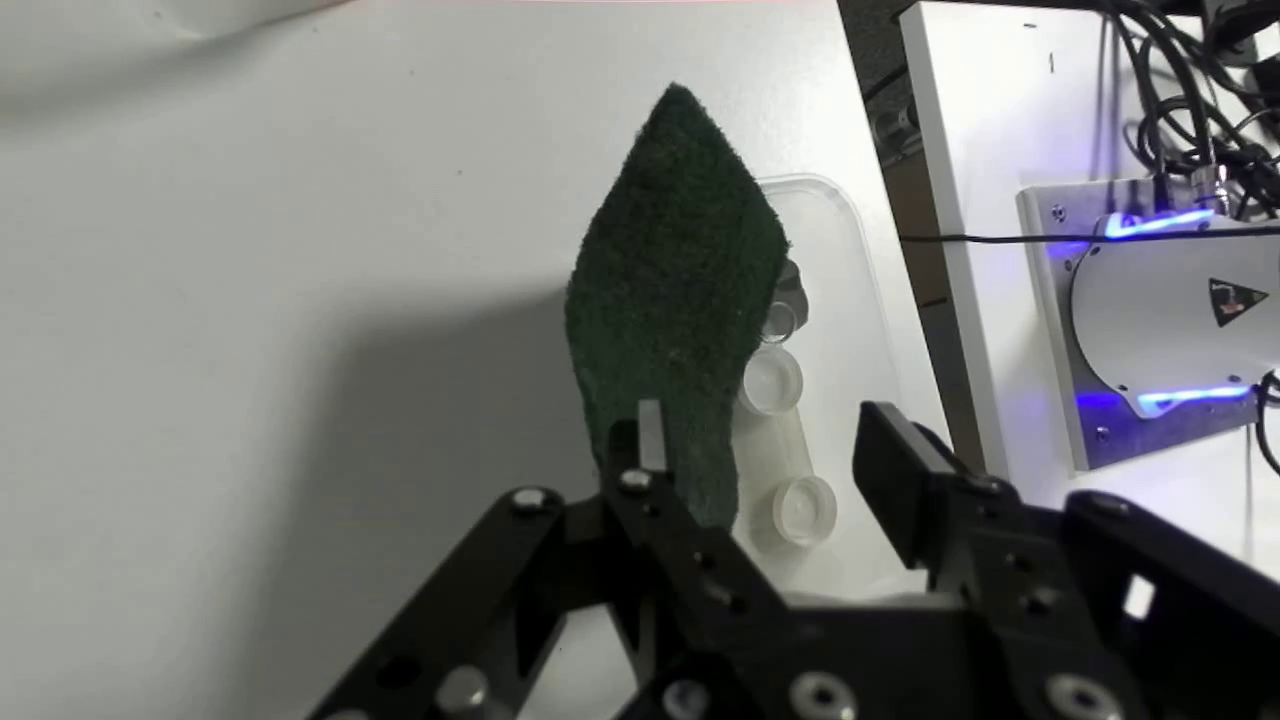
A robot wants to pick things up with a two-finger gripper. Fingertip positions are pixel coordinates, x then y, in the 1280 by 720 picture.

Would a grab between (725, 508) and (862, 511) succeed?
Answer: Yes

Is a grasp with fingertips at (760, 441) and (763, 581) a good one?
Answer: No

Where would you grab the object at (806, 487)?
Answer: [[789, 566], [803, 453]]

